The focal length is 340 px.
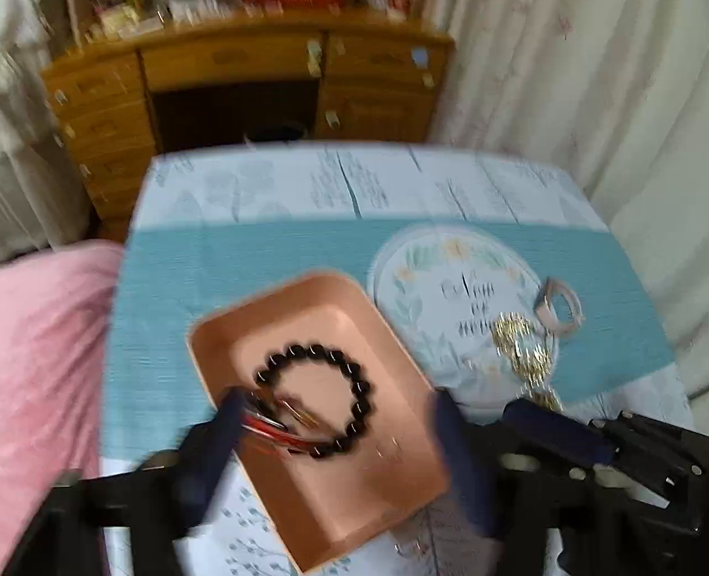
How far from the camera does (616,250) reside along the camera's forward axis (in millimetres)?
418

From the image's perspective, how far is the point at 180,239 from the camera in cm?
31.0

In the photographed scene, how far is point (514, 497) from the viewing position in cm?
6.2

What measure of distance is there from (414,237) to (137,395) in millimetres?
299

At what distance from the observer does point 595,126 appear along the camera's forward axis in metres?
0.455

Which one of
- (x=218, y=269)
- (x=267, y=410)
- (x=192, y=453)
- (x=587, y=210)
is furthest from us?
(x=587, y=210)

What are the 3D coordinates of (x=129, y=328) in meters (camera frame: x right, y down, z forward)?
(-0.194, 0.033, 0.250)

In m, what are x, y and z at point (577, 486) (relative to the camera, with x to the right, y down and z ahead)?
(0.057, 0.048, 0.062)

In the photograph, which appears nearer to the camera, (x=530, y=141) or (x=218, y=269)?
(x=218, y=269)

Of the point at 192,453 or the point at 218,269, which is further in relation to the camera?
the point at 218,269

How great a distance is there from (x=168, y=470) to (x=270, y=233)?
0.931 ft

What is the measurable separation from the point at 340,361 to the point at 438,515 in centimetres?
14.0

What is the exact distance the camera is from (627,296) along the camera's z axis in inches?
14.45

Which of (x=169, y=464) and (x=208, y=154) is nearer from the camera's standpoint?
(x=169, y=464)

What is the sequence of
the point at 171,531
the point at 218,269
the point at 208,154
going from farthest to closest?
the point at 208,154 → the point at 218,269 → the point at 171,531

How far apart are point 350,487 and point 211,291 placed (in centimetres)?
19.8

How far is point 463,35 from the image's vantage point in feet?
2.351

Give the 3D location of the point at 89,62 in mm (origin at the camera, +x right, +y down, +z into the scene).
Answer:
(-696, -633, 562)

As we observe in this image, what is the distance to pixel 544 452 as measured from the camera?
0.355 ft

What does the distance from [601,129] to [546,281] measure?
14.87 inches

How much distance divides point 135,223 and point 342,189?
236mm

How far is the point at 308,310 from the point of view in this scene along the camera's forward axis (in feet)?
0.922

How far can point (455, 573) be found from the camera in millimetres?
178
